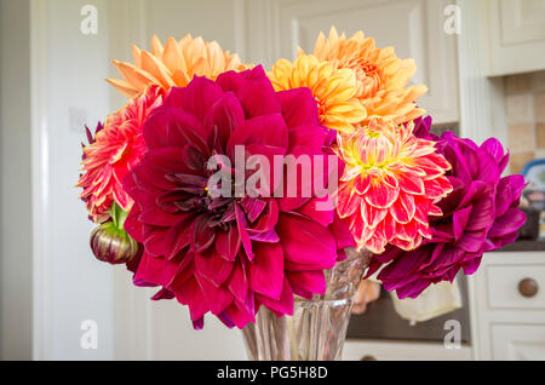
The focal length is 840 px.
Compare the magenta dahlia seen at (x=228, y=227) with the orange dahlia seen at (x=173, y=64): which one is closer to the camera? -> The magenta dahlia, it seems.
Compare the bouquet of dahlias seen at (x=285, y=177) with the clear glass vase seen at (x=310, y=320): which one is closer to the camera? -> The bouquet of dahlias, it seems.
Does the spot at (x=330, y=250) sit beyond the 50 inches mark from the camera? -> no
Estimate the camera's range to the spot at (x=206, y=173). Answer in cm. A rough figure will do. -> About 70 centimetres from the camera.
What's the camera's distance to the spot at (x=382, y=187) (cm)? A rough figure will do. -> Close to 70 centimetres.
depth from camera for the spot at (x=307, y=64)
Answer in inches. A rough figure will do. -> 31 inches or so.
